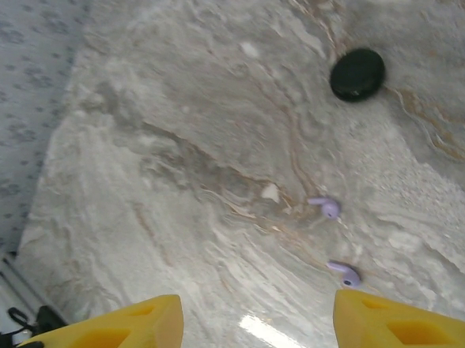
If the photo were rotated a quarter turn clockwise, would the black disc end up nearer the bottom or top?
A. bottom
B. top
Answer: A. bottom
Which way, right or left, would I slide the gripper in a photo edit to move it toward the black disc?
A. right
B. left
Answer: A. right
